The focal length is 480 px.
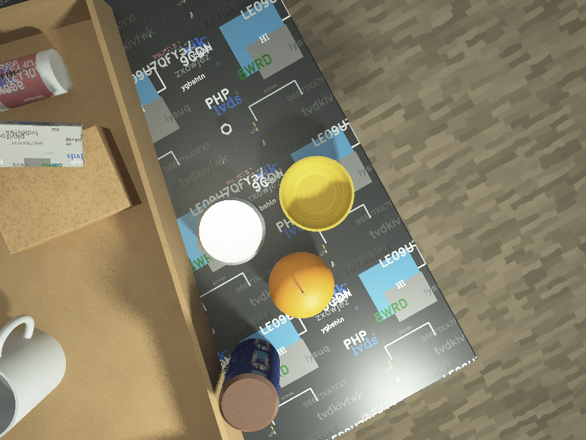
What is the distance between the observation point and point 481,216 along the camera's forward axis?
1.530 m

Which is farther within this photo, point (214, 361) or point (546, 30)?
point (546, 30)

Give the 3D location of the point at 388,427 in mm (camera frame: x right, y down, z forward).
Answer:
(314, 681, 1585)

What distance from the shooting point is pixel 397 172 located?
1.512 metres

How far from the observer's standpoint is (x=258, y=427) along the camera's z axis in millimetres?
521

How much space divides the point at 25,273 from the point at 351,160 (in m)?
0.444

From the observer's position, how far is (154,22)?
599mm

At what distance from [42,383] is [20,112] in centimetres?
33.1

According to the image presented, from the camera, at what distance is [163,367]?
0.635 meters

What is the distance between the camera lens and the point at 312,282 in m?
0.559

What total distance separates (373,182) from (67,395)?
489 mm

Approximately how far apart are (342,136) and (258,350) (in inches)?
11.34

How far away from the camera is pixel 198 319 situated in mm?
591

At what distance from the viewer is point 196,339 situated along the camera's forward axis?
0.559 meters

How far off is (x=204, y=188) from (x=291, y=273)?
16.1 centimetres

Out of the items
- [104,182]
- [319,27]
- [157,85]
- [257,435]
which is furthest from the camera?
[319,27]

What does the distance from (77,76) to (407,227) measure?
114.1 centimetres

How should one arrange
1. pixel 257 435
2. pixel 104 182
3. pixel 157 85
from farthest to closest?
pixel 257 435, pixel 157 85, pixel 104 182

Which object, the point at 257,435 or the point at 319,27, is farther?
the point at 319,27

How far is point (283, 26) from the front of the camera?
1.979 feet

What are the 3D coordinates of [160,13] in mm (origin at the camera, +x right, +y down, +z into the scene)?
(-165, -256, 598)

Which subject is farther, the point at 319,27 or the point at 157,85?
the point at 319,27

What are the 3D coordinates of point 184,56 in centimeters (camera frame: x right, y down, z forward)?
(-13.6, -20.5, 60.4)
